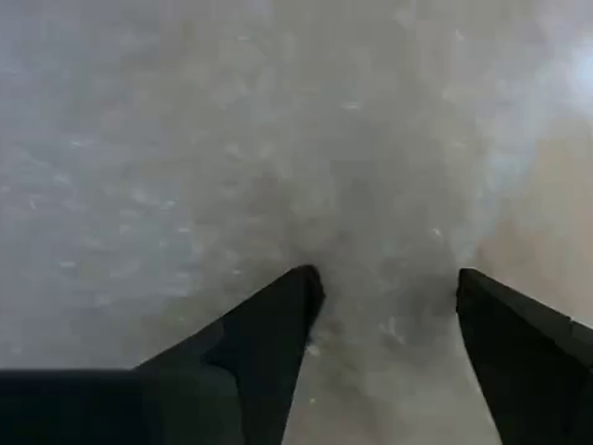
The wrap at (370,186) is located 3.0 centimetres from the end effector's fingertips.
